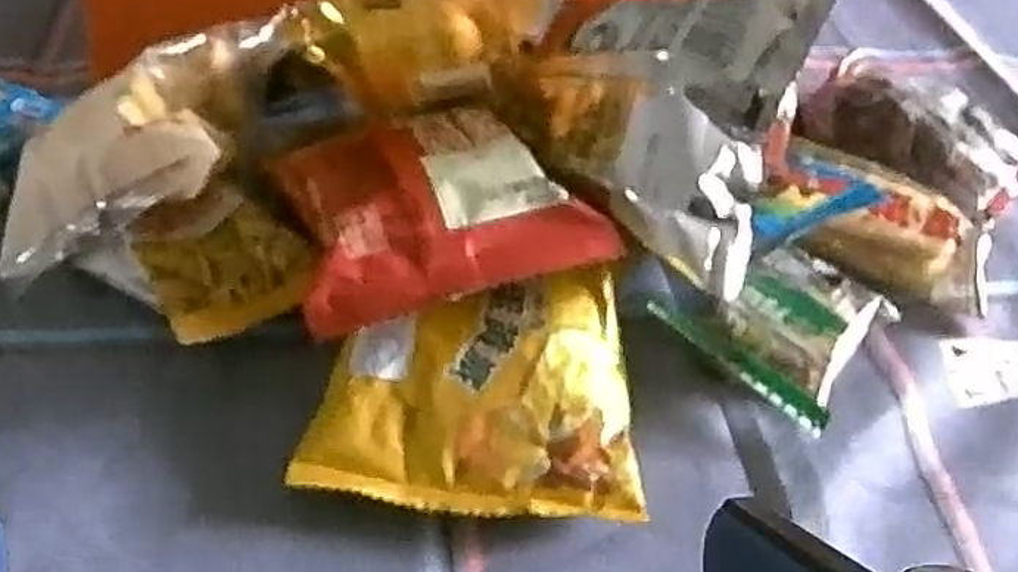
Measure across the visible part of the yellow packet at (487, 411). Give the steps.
Real span: about 9.4 cm
Opposite edges: (304, 436), (629, 392)
Span in pixels = sqrt((629 - 304)^2 + (436 - 392)^2) = 328 px
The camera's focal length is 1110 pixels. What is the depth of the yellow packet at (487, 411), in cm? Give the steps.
Depth = focal length * real span / span in pixels = 1110 * 9.4 / 328 = 31.8 cm
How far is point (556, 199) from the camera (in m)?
0.302
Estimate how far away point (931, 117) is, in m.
0.402
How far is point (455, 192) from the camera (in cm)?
30.3
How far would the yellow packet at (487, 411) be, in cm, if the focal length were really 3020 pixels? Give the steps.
Depth = focal length * real span / span in pixels = 3020 * 9.4 / 328 = 86.5 cm
